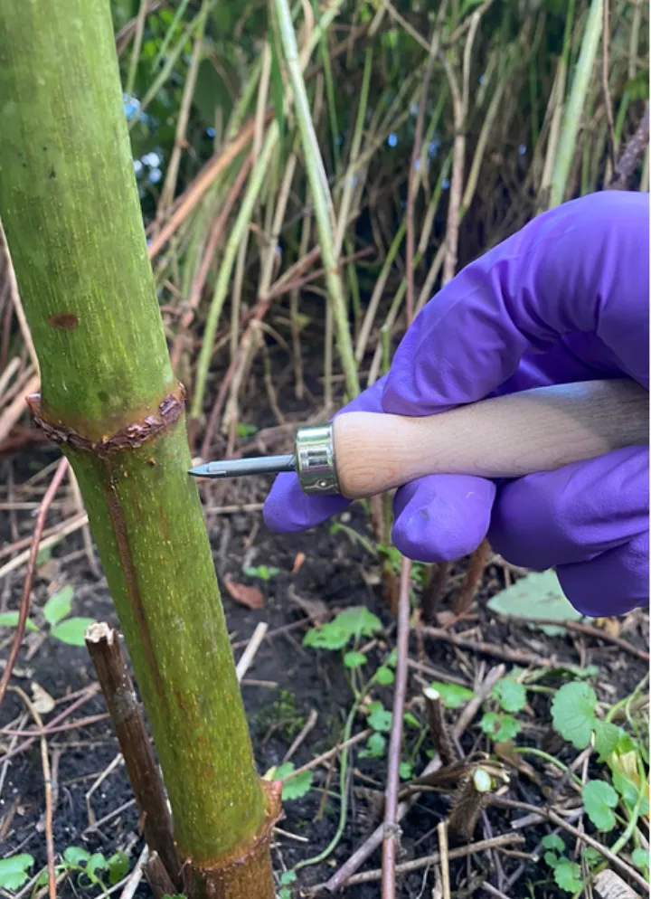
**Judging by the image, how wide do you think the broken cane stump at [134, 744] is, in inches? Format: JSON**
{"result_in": 0.3}

